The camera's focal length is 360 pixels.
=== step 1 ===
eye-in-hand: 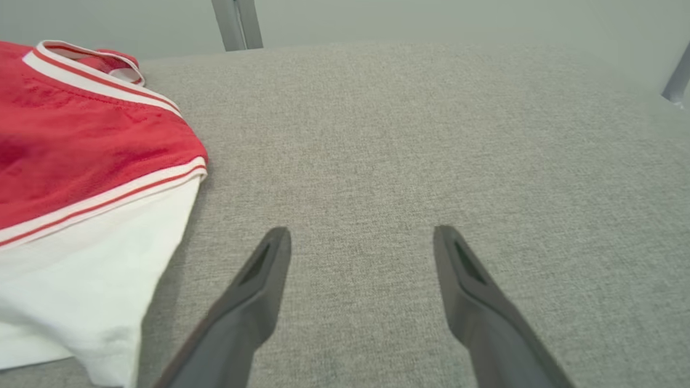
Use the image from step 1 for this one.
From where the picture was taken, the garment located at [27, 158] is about 209 mm away.
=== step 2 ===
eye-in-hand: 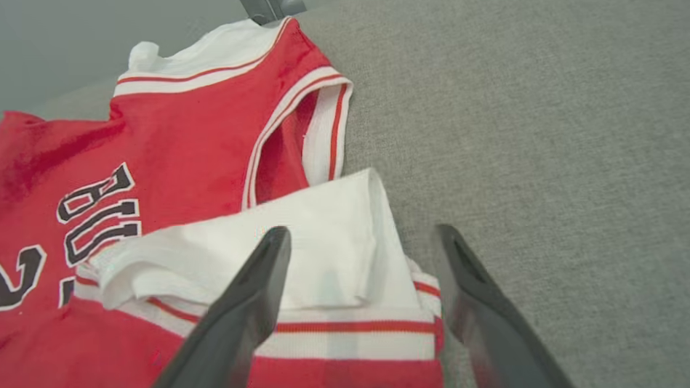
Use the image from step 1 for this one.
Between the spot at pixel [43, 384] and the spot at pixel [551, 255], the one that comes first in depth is the spot at pixel [43, 384].
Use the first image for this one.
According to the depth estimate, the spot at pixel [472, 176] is 219 mm from the camera.
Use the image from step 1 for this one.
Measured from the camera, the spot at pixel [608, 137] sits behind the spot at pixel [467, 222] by 57 mm.
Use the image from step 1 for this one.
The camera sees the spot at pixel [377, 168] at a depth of 224 mm.
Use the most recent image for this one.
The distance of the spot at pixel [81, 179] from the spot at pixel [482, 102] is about 266 mm.
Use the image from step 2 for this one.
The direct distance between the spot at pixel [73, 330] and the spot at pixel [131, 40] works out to 618 mm.
